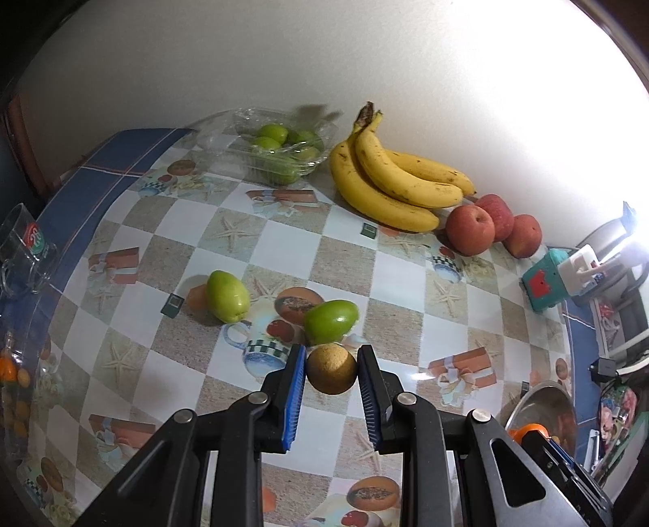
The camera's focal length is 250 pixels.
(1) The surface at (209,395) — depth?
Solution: ~18.7 cm
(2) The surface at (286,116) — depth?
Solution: ~33.7 cm
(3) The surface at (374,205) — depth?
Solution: ~29.5 cm
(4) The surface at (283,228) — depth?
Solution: ~28.0 cm
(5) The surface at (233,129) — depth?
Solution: ~32.5 cm
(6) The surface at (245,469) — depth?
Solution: ~4.5 cm
